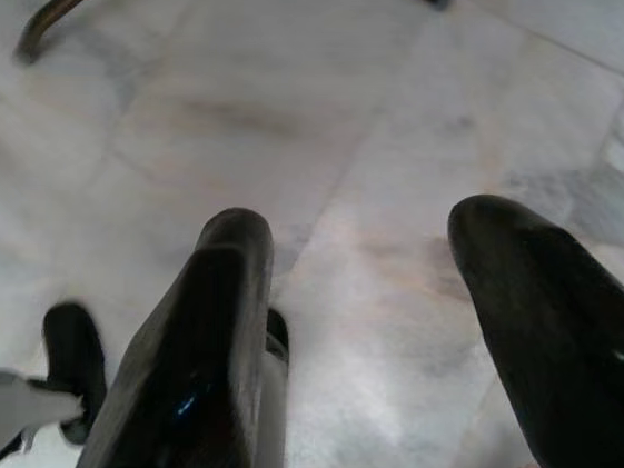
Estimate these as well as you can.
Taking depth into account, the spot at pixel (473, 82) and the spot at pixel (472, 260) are 63.5 cm apart.
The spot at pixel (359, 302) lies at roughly 63.0 cm from the camera.
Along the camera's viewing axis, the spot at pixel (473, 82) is 64.8 cm out.
